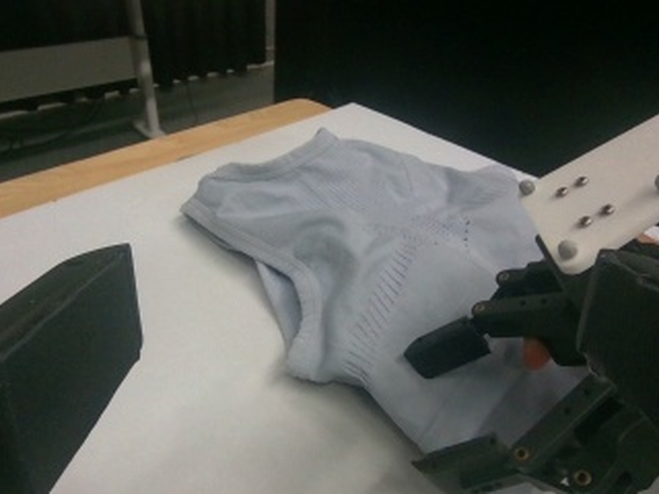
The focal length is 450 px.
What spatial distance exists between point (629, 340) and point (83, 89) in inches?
92.00

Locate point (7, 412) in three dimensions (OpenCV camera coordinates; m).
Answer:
(-0.041, 0.021, 0.055)

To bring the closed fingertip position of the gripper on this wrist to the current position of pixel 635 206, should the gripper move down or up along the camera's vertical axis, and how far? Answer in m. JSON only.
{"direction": "up", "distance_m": 0.020}

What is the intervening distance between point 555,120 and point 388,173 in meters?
0.560

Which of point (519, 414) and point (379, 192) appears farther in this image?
point (379, 192)

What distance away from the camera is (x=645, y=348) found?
0.071 m

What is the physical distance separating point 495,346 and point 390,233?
0.331ft

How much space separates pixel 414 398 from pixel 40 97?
2200mm

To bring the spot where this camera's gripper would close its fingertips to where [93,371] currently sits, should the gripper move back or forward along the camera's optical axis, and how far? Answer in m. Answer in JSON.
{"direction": "back", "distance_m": 0.042}

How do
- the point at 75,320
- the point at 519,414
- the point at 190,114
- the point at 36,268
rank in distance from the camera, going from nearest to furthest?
the point at 75,320, the point at 519,414, the point at 36,268, the point at 190,114

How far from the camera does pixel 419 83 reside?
1.070 meters

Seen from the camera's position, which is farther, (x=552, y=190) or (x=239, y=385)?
(x=239, y=385)

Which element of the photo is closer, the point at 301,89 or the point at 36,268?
the point at 36,268

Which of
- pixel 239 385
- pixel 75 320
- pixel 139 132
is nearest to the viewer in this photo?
pixel 75 320

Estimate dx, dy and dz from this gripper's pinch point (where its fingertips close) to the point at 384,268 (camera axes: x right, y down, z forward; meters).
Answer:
(0.027, 0.005, 0.163)

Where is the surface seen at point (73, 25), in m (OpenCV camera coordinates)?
(-1.023, -0.883, 1.743)

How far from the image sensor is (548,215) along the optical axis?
0.527 ft

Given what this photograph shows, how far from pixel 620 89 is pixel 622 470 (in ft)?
2.356

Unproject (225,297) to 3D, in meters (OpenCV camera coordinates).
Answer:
(-0.073, 0.035, 0.311)

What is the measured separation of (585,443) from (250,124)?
1.709 ft

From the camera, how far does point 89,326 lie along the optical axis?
0.070 metres

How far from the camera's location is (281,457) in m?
0.227

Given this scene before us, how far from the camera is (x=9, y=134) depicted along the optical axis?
5.675 feet

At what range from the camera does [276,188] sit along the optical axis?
1.214ft

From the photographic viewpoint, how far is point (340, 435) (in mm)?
240

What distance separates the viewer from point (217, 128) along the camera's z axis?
56.9 cm

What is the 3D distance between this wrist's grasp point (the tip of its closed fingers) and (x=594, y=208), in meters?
0.087
